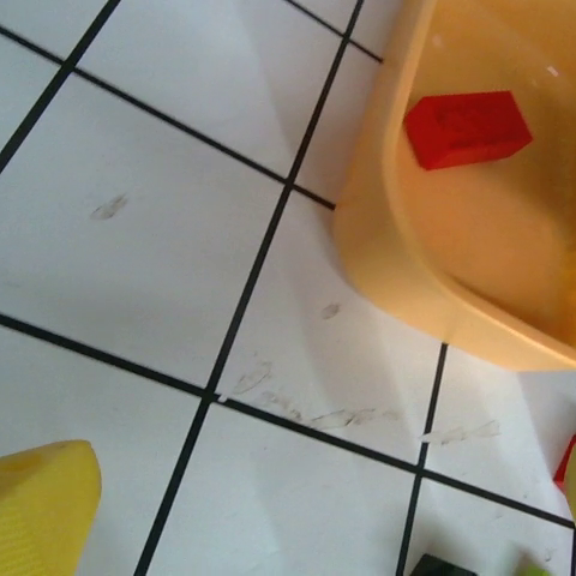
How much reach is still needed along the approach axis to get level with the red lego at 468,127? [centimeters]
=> 18.9 cm forward.
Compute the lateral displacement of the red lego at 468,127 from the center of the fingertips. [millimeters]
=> Close to 72 mm to the right.
